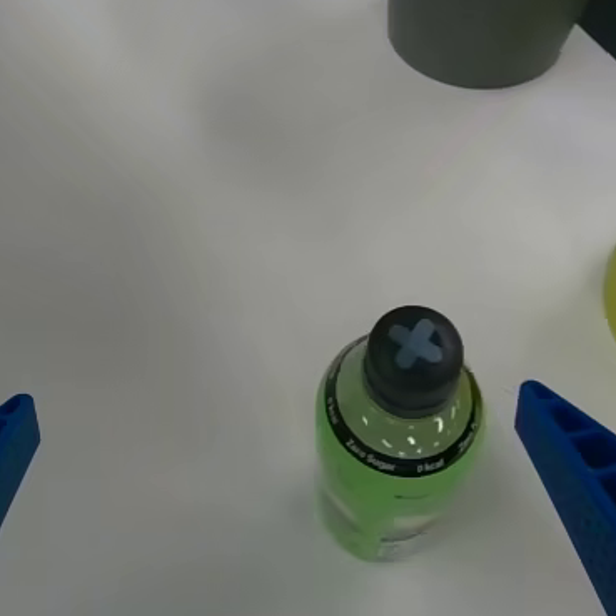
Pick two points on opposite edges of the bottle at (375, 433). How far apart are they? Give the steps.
True size ~ 5.7 cm
Opposite edges: (316, 433), (478, 433)
Apparent size = 478 - 316 = 162 px
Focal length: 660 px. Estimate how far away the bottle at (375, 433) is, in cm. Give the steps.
Distance = focal length * true size / apparent size = 660 * 5.7 / 162 = 23.2 cm
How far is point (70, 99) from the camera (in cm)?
57.7
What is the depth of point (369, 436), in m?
0.222
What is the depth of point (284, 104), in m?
0.561
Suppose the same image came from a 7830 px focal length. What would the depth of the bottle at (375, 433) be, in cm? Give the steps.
Distance = focal length * true size / apparent size = 7830 * 5.7 / 162 = 275.5 cm
